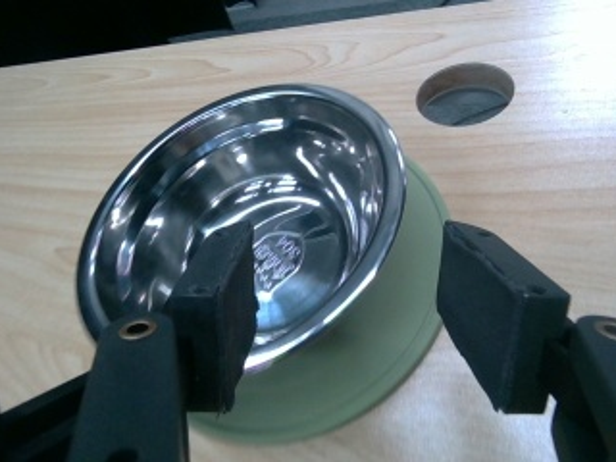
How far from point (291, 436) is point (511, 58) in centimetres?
21.7

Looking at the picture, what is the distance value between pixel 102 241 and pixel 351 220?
109 mm

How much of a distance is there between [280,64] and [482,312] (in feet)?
0.845

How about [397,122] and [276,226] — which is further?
[397,122]

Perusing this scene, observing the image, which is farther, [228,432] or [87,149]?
[87,149]

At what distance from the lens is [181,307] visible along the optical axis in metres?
0.072

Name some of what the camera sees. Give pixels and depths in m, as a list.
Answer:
- steel bowl [289, 181]: 0.209 m

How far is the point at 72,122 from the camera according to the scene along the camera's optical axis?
35.4cm

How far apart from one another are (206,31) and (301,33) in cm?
109.8

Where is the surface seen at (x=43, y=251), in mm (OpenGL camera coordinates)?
(-170, -13, -269)

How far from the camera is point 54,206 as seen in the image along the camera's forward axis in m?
0.292

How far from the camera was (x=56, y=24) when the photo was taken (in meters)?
1.033

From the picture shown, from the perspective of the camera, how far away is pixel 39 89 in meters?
0.415

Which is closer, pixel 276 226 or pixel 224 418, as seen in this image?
pixel 224 418

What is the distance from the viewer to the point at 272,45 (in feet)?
1.028

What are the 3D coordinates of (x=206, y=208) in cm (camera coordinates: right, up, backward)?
(-5.2, 1.1, -21.5)

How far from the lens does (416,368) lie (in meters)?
0.155

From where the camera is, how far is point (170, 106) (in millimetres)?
314
